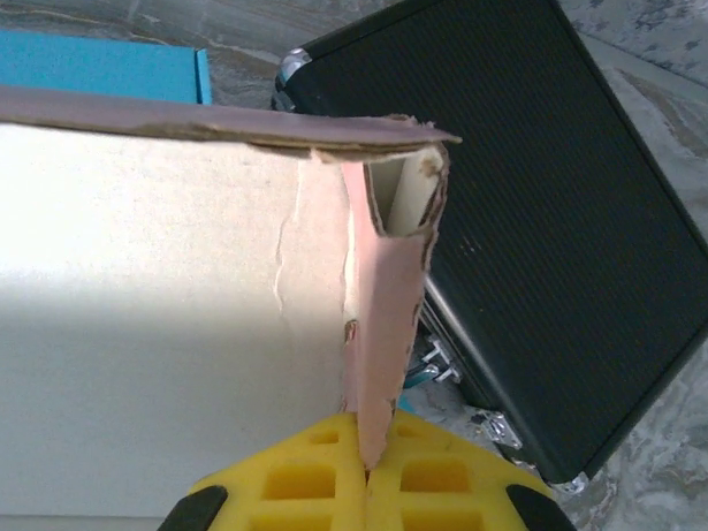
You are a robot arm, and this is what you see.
Is the paper box @ (388, 324) set back farther from the camera than point (542, 467)?
no
checking depth order, point (562, 300) or point (31, 300) nearer the camera?
point (31, 300)
Tell me the distance between the camera and point (684, 373). No need to be exact. Spell it out.
thirty-seven centimetres
Kindly provide the distance between the paper box @ (388, 324) and point (494, 70). No need to be exact. Spell it out.
twenty-seven centimetres
i need the depth for point (619, 33)
No need to be exact. Spell it out.
forty-two centimetres
Point (684, 373) from point (562, 300), distance? No need to be exact. Spell it out.
twenty centimetres
Tell me how far into the scene point (494, 70) sits, measured from the camera. No need to be exact. Spell it out.
twenty-eight centimetres
Estimate how far point (619, 33) lies from point (542, 467) in the physical scene. No need to be exact. Spell it out.
forty centimetres
